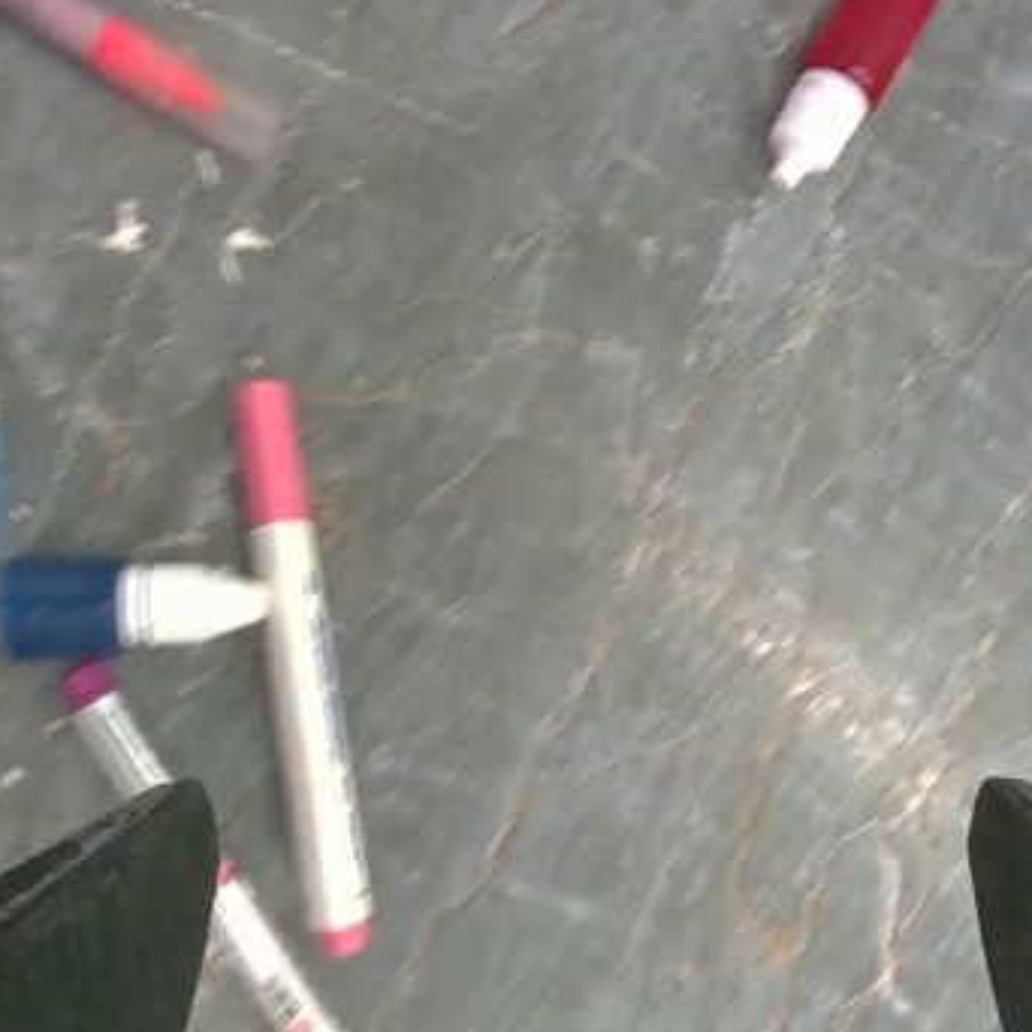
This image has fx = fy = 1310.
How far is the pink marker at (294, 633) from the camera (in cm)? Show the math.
Actual span ≈ 12.3 cm
Opposite edges: (253, 380), (347, 958)
Span in the image = √((347 - 253)² + (958 - 380)²) = 586 px
Depth = focal length × actual span / span in the image = 1310 × 12.3 / 586 = 27.5 cm
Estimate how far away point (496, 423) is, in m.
0.294
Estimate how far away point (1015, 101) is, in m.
0.320
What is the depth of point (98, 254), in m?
0.277
